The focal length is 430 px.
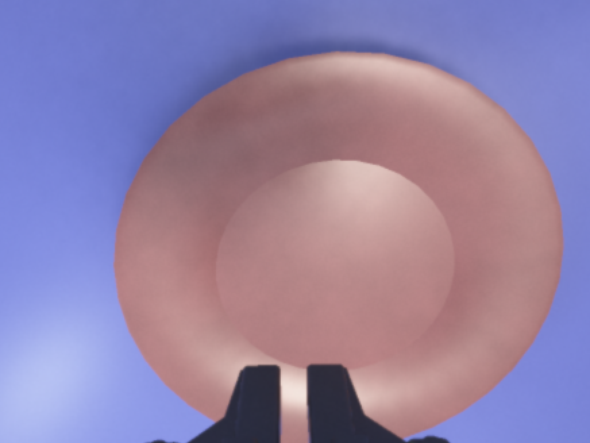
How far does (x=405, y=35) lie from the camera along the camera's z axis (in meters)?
0.166

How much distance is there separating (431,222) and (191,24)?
126 mm

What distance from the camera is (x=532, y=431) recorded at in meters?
0.243

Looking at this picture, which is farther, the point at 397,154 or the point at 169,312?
the point at 169,312

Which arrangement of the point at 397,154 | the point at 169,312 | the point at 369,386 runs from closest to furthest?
the point at 397,154 < the point at 169,312 < the point at 369,386

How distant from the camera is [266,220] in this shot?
188 millimetres

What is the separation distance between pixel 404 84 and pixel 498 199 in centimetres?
6.3

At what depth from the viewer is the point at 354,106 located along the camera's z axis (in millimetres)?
163

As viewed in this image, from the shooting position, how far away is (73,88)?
6.71 inches

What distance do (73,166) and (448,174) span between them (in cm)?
15.6

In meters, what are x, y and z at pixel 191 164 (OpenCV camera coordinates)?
(-0.041, -0.022, 0.169)

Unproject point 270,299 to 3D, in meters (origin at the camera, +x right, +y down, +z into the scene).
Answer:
(-0.011, 0.037, 0.203)

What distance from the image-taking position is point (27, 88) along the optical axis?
17.0cm

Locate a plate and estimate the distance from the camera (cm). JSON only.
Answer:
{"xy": [340, 239], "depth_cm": 19.2}

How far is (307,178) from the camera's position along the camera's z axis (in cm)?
18.2

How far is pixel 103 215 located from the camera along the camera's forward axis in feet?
0.625

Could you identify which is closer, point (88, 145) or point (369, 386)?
point (88, 145)

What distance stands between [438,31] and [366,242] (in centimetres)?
8.8
